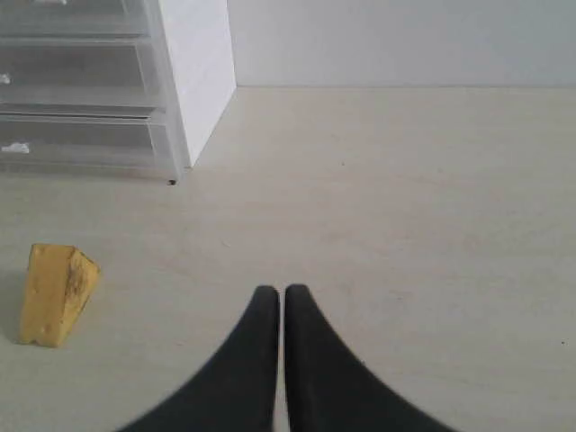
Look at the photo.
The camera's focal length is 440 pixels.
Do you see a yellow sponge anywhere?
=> Yes
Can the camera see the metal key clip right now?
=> No
